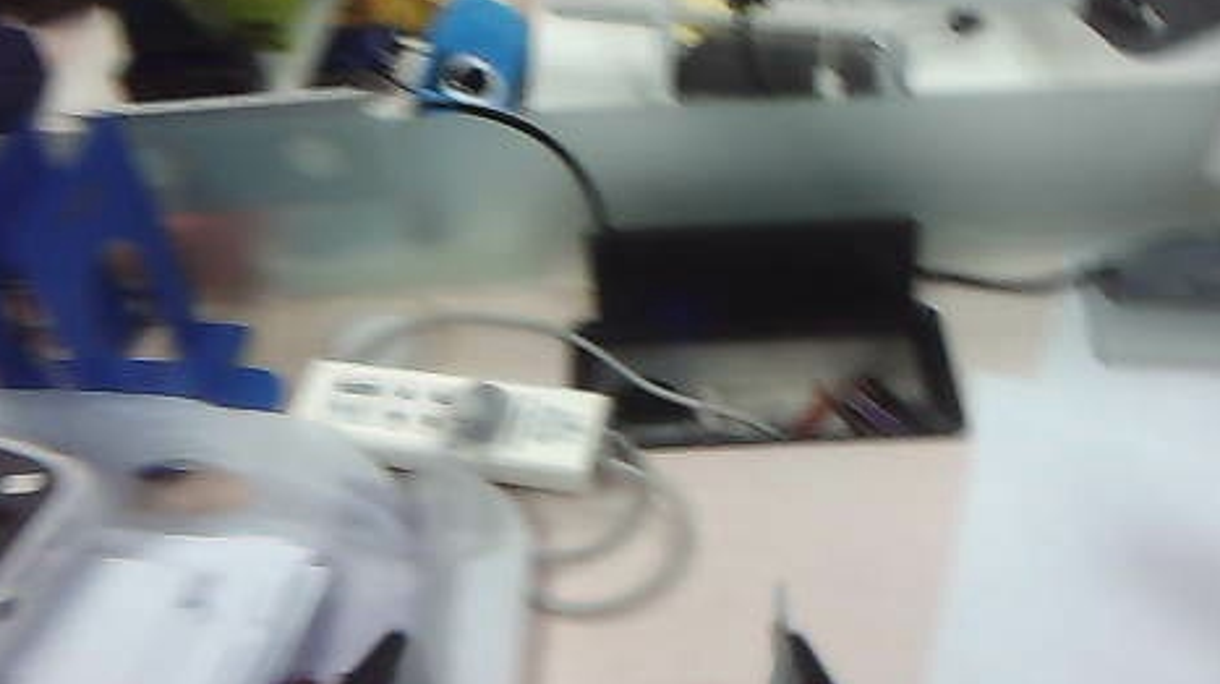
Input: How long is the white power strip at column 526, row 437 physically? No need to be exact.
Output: 202 millimetres
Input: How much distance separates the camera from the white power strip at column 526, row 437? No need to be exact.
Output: 722 millimetres
